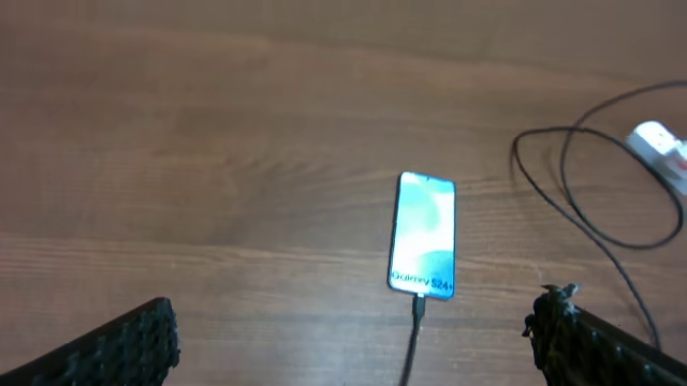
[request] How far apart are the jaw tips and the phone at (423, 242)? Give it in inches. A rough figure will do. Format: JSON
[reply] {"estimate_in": 13}
